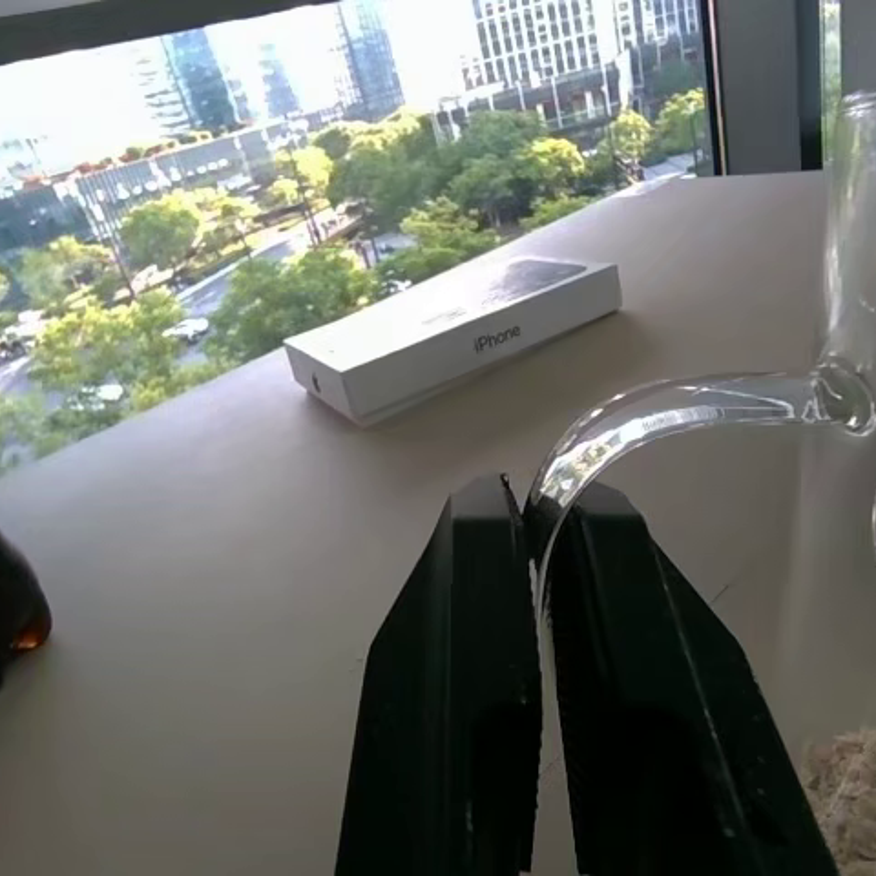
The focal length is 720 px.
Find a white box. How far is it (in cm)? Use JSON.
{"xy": [371, 364], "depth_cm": 34.5}
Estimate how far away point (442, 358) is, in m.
0.360
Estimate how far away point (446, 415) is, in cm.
34.6
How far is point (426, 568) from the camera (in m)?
0.077
